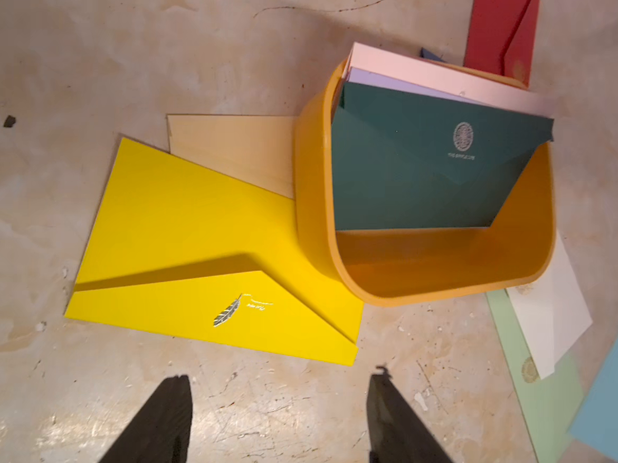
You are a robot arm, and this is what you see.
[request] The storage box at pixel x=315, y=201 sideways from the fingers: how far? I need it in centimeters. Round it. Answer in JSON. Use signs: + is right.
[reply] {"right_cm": 3}
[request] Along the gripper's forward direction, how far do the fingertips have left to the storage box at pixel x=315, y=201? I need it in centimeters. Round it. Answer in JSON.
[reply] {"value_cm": 15}
